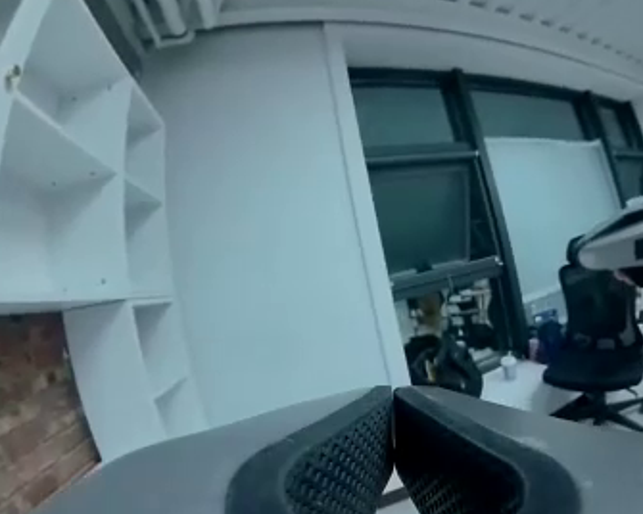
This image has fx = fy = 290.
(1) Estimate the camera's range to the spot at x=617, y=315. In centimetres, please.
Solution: I'd say 111.7 cm.
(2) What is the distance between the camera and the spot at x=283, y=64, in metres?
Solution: The spot at x=283, y=64 sits about 1.419 m away.
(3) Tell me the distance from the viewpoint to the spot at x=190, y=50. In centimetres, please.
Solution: Somewhere near 138.0 cm.
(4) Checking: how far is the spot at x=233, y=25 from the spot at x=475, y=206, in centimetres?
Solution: Just about 193.0 cm.
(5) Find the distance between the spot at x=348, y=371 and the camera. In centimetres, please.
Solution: Roughly 129.0 cm.
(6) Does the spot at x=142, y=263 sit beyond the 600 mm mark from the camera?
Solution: yes
